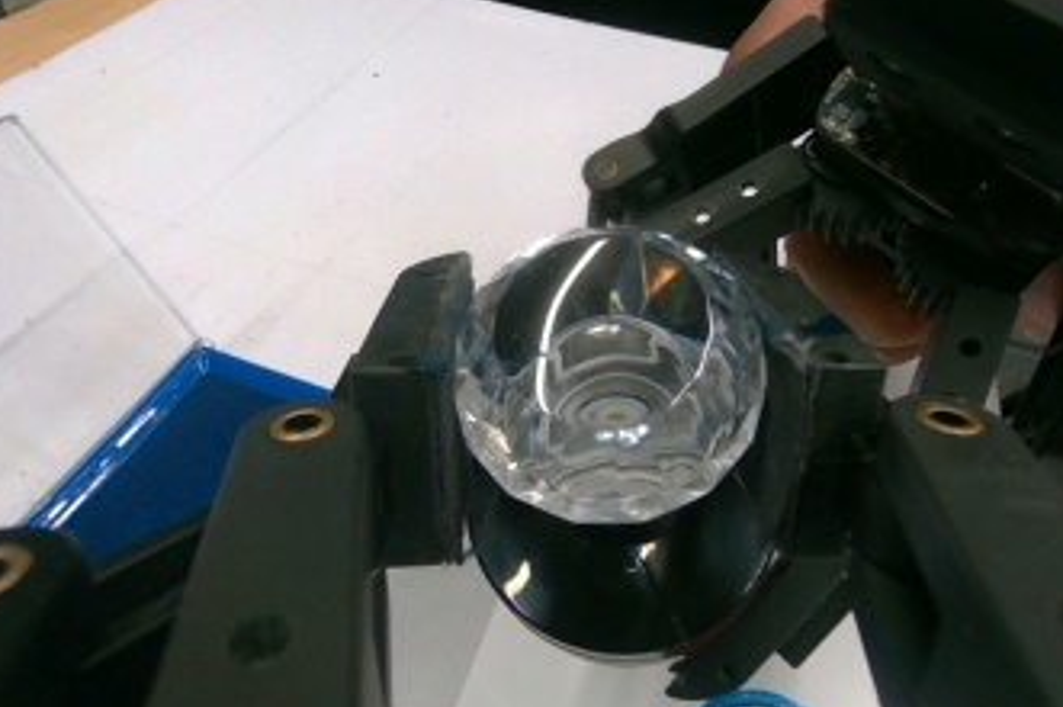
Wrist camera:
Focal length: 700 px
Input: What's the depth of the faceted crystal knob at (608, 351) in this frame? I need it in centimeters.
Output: 8.6
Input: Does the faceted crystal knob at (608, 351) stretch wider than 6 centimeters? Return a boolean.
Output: false
